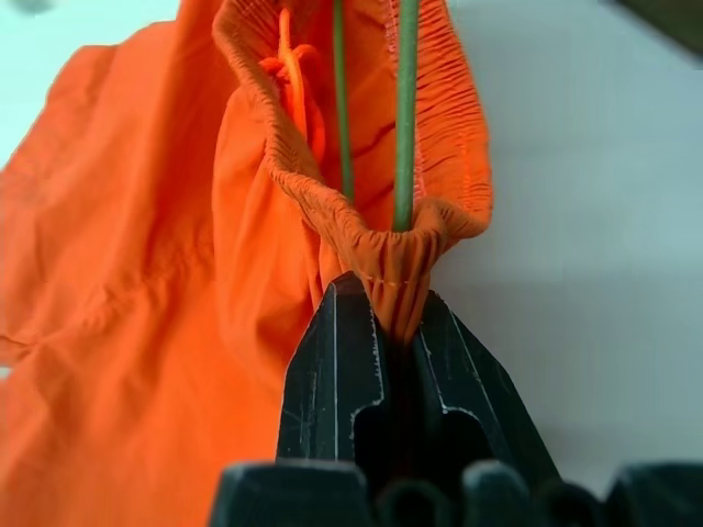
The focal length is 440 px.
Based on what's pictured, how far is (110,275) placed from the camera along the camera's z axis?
7.90 inches

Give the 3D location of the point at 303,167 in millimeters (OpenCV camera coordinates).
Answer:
(-10, -20, 95)

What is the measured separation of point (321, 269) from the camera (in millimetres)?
96

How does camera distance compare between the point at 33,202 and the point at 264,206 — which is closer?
the point at 264,206

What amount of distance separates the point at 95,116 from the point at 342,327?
27.7 cm

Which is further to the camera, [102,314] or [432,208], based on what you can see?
[102,314]

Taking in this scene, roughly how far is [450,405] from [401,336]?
0.045 feet

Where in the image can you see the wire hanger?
(403,121)

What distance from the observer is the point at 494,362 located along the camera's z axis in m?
0.065

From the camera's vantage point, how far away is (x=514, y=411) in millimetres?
60

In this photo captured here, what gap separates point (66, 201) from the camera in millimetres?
238

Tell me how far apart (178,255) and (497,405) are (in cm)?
17.1

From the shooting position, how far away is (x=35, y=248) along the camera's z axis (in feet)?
0.752

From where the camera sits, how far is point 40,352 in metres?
0.198

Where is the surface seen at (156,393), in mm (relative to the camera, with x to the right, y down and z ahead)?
(-82, 57, 184)

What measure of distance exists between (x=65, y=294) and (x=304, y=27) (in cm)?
17.6

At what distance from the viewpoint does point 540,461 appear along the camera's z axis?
5.6 centimetres

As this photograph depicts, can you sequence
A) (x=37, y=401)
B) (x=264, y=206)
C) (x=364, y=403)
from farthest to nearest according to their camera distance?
(x=37, y=401) > (x=264, y=206) > (x=364, y=403)
